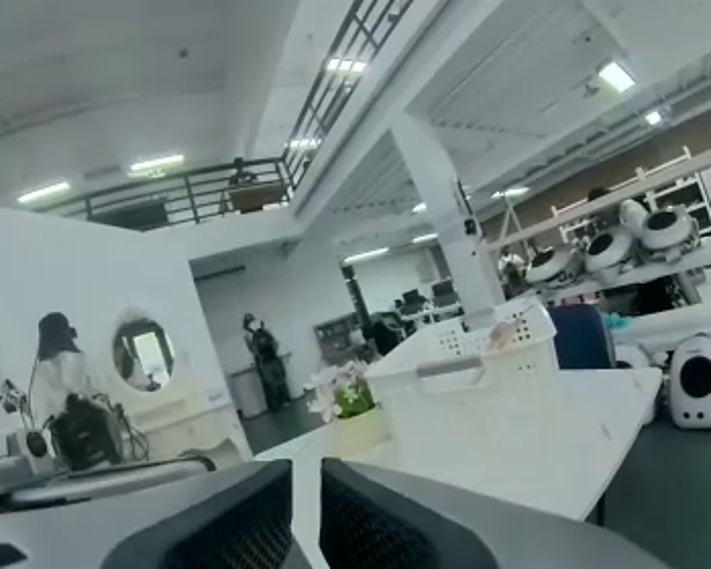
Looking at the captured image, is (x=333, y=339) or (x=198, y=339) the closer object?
(x=198, y=339)

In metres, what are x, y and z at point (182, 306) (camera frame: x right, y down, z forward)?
(-1.339, 0.161, 2.147)

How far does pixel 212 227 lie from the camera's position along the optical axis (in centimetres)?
385.1

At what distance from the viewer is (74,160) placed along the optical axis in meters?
4.563

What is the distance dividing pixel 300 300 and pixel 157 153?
464.3 centimetres

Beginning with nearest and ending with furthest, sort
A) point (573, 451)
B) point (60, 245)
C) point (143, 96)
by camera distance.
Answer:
point (573, 451), point (60, 245), point (143, 96)

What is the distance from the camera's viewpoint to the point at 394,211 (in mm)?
5623

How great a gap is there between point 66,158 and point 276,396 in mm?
6321

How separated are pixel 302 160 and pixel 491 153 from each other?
2907 millimetres

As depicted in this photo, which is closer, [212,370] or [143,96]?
[212,370]

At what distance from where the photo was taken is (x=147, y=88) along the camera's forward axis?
415.4 centimetres

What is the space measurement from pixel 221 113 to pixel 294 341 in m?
4.833

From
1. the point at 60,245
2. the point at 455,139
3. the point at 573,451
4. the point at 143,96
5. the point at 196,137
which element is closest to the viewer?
the point at 573,451

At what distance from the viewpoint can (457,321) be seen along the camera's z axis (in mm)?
692

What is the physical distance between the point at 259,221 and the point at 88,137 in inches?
164.90

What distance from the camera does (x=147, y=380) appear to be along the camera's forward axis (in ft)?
6.012

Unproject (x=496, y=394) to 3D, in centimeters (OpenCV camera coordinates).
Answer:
(17.0, 12.7, 34.5)

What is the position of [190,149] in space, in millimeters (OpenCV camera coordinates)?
(-3612, -3127, 6081)

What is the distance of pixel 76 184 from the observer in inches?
203.83

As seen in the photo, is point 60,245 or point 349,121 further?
point 349,121

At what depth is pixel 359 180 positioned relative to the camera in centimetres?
351.7

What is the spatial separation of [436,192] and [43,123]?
6461 mm

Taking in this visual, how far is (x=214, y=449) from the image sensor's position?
165.0cm
